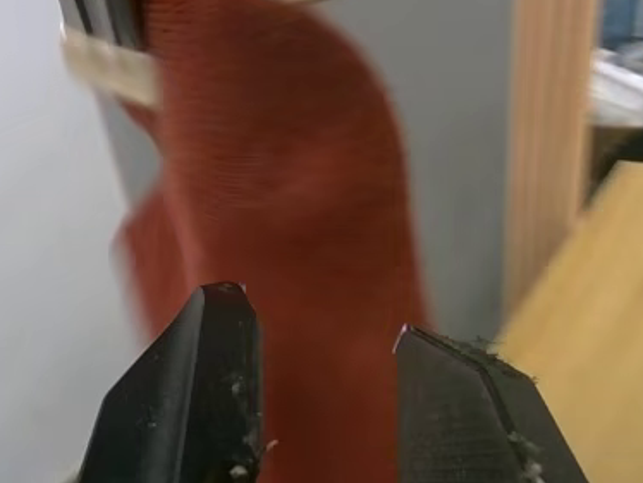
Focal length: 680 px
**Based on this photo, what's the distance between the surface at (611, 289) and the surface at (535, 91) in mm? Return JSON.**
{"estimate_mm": 134}

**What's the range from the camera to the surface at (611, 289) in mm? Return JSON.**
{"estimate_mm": 346}

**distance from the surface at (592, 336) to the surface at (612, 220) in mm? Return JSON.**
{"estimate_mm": 106}

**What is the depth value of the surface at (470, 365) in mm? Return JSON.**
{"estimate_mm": 81}

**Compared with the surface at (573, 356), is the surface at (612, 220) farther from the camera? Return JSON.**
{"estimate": true}

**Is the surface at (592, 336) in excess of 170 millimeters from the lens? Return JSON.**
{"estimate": true}

